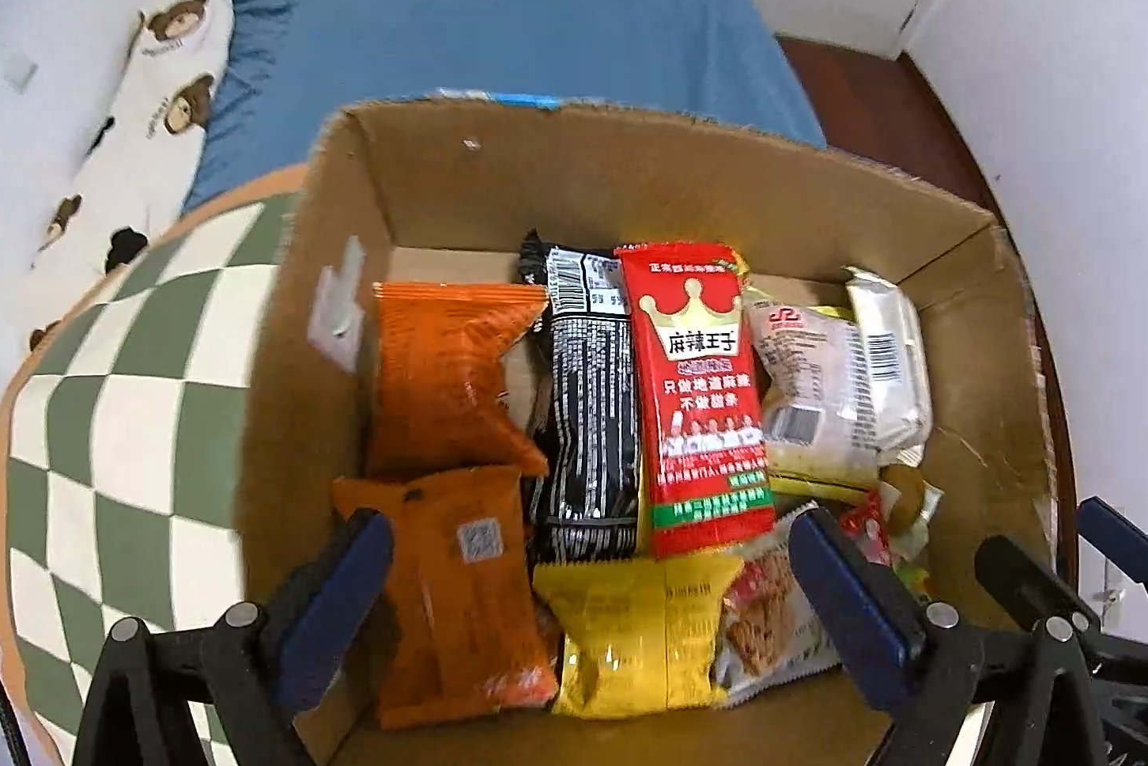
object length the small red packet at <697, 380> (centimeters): 14
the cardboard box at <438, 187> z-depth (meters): 0.19
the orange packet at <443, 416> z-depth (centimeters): 19
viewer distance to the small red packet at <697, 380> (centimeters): 20
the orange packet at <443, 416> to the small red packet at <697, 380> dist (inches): 4
